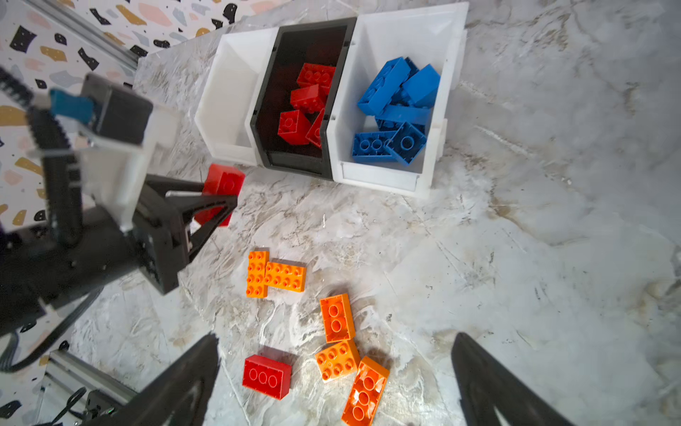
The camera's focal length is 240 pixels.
The white bin at (424, 34) sits 0.314 m from the gripper's fingertips.
Relative to the camera, the orange lego at (372, 376) sits at a depth of 0.262 m.
For the arm to point straight at the orange lego at (372, 376), its up/down shift in the gripper's own frame is 0.182 m down.
In the photo, the orange lego at (372, 376) is found to the right of the gripper.
